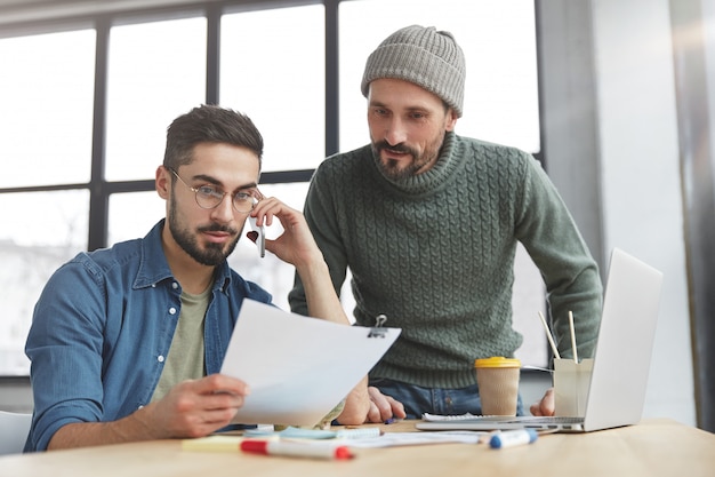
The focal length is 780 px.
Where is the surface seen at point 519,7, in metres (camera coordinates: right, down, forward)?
(0.80, -1.14, 3.83)

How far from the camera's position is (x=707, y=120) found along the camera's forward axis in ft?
10.3

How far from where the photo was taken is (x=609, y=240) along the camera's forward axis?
3375 millimetres

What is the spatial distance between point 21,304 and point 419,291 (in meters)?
3.05

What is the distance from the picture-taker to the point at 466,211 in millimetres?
1911

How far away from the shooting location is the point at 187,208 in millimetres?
1559

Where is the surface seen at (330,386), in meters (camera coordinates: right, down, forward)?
(-0.04, 0.21, 1.13)

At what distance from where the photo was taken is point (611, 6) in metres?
3.50

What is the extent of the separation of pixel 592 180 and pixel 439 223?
1.82 metres

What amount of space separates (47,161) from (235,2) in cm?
135

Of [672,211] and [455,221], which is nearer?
[455,221]

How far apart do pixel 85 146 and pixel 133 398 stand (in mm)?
3118

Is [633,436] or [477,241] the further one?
[477,241]

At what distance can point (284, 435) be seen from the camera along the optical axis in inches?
40.1

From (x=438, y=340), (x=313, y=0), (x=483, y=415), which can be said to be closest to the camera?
(x=483, y=415)

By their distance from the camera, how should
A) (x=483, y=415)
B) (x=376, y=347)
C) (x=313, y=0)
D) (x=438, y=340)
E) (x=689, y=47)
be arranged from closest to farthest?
1. (x=376, y=347)
2. (x=483, y=415)
3. (x=438, y=340)
4. (x=689, y=47)
5. (x=313, y=0)

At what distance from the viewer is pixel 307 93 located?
4.02 meters

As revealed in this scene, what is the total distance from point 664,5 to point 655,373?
1.62 m

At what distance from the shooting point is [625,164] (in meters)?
3.40

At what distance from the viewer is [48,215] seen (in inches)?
164

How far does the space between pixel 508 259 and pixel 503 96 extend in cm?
202

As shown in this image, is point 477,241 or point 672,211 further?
point 672,211

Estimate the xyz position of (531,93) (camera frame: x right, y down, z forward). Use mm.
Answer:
(840, -700, 3750)
